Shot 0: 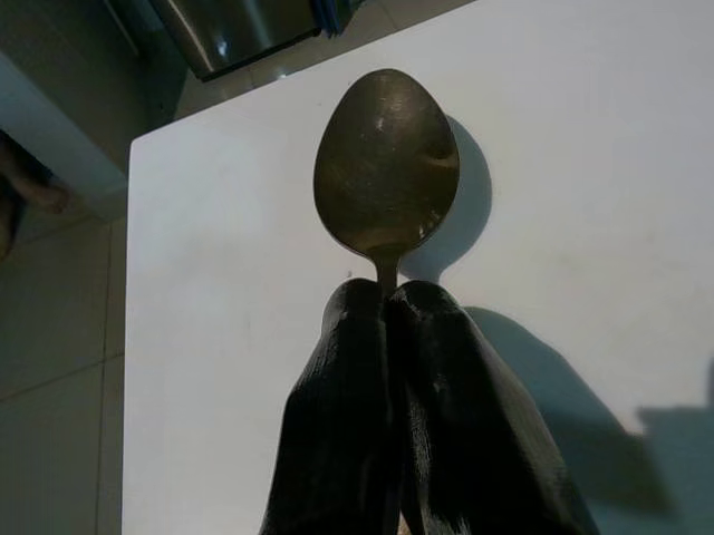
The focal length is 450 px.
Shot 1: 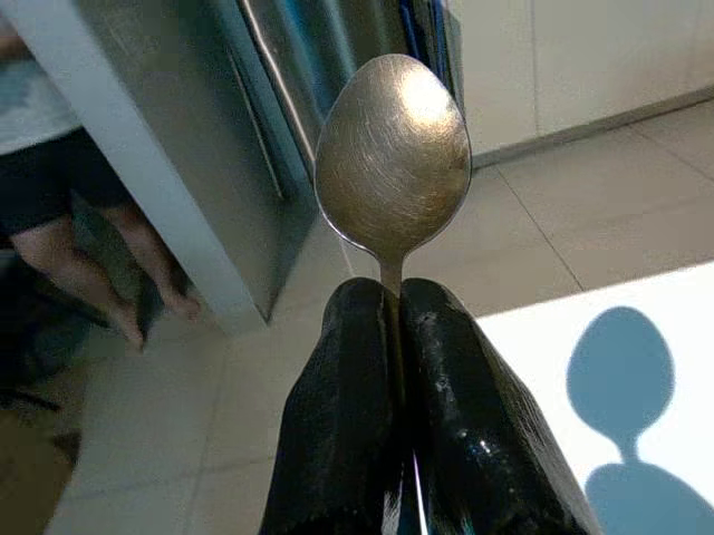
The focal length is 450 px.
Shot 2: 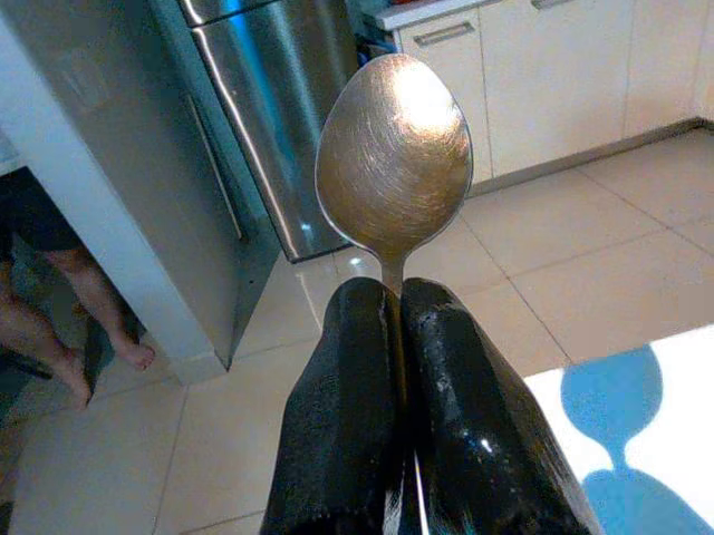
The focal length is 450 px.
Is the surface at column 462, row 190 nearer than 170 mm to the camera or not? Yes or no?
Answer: yes
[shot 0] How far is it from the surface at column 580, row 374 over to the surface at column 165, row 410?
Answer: ~115 mm
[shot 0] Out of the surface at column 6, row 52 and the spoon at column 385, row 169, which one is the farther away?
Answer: the surface at column 6, row 52
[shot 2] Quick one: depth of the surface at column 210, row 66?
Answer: ~1174 mm
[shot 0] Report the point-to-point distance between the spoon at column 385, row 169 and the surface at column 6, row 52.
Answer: ~1117 mm
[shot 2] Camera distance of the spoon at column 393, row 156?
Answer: ~122 mm
